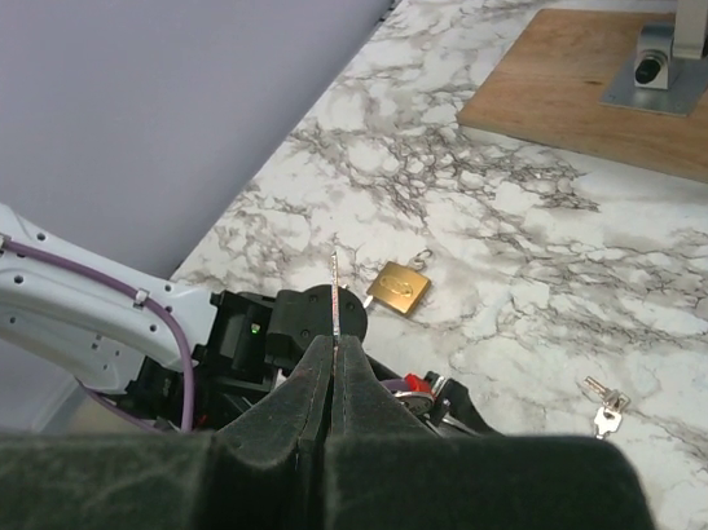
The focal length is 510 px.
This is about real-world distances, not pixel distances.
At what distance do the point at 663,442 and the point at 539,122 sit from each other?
1.307ft

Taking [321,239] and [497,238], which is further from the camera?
[321,239]

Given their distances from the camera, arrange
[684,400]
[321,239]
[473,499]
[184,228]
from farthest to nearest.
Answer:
[184,228], [321,239], [684,400], [473,499]

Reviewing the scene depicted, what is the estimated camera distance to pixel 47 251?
1.150ft

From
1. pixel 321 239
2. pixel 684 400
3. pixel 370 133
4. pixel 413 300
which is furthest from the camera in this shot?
pixel 370 133

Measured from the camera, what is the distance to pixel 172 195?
85.5 cm

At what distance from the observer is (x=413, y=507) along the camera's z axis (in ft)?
0.100

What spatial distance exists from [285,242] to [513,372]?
39.5 centimetres

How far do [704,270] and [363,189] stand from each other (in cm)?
43.4

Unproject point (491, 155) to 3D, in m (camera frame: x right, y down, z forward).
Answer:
(0.178, -0.142, 0.661)

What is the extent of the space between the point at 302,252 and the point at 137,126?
32.5 centimetres

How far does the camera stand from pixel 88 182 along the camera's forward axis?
29.98 inches

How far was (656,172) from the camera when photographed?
539mm

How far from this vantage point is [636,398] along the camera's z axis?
43.6 cm

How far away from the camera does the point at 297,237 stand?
756 millimetres

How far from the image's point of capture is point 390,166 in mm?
740

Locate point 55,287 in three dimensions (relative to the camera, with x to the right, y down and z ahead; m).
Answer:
(-0.205, 0.016, 0.348)

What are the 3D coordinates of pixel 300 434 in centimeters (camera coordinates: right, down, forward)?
(-0.8, 2.6, 7.8)

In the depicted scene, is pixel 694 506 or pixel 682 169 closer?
pixel 694 506

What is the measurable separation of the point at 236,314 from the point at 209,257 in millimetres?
442

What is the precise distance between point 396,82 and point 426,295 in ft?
1.363

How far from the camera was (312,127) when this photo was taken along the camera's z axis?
0.884 m

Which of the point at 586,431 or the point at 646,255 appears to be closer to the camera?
the point at 586,431
